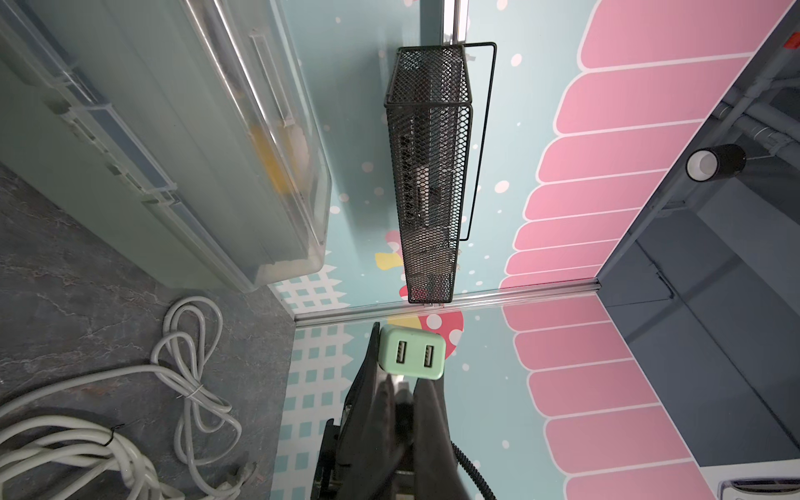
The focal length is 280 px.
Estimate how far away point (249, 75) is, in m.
0.23
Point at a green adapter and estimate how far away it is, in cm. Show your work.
Position in the image: (412, 349)
Edge pixels: (379, 348), (444, 356)
Span in the image = √((444 − 379)² + (356 − 348)²) = 65 px
Physical span ≈ 4.3 cm
Depth = focal length × physical span ÷ span in the image = 280 × 4.3 ÷ 65 = 18.5 cm
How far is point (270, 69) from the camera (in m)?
0.27
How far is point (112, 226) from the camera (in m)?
0.27
